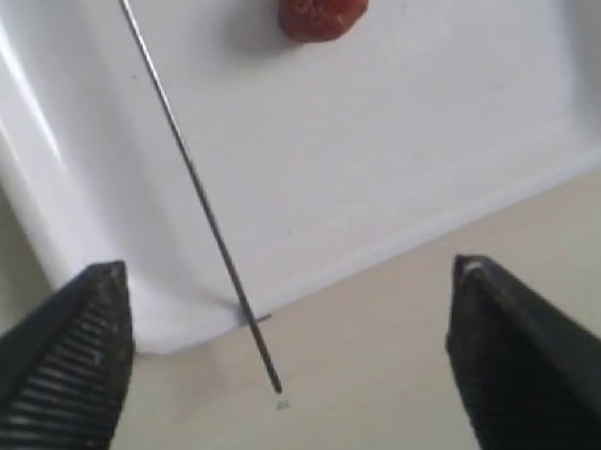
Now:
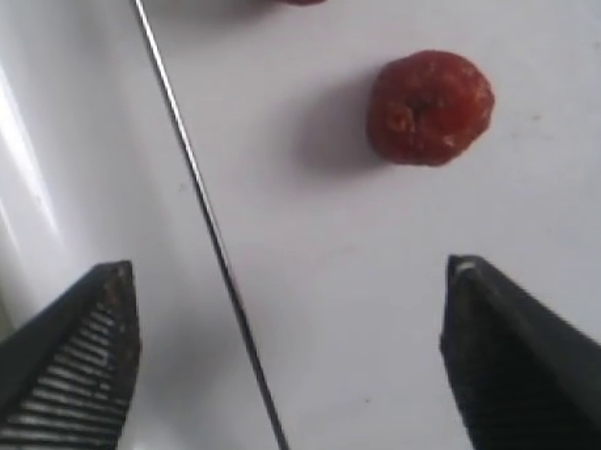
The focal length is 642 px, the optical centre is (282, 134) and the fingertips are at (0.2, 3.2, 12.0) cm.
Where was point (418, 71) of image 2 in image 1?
out of view
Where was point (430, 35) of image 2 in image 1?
out of view
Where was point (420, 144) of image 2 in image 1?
[319, 21]
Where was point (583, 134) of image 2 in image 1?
[437, 15]
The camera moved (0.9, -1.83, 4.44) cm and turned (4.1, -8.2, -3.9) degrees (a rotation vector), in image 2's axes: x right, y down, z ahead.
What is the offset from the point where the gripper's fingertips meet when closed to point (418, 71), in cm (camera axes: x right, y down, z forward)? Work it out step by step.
In image 1: out of view, so can't triangulate
Depth ≈ 13.1 cm
Right of the camera = (x − centre x) × depth ÷ focal length = (418 − 282) × 13.1 ÷ 642 = 2.8 cm
Down from the camera = (y − centre y) × depth ÷ focal length = (71 − 134) × 13.1 ÷ 642 = -1.3 cm
From the fingertips = (right, down, depth) − fingertips = (2.8, -1.3, 13.1) − (0.2, 3.2, 12.0) = (2.6, -4.5, 1.1) cm
Between the fingers? no
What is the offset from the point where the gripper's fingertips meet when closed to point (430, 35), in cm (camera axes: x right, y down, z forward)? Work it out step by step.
In image 1: out of view, so can't triangulate
Depth ≈ 14.6 cm
Right of the camera = (x − centre x) × depth ÷ focal length = (430 − 282) × 14.6 ÷ 642 = 3.4 cm
Down from the camera = (y − centre y) × depth ÷ focal length = (35 − 134) × 14.6 ÷ 642 = -2.3 cm
From the fingertips = (right, down, depth) − fingertips = (3.4, -2.3, 14.6) − (0.2, 3.2, 12.0) = (3.2, -5.5, 2.6) cm
Between the fingers? no
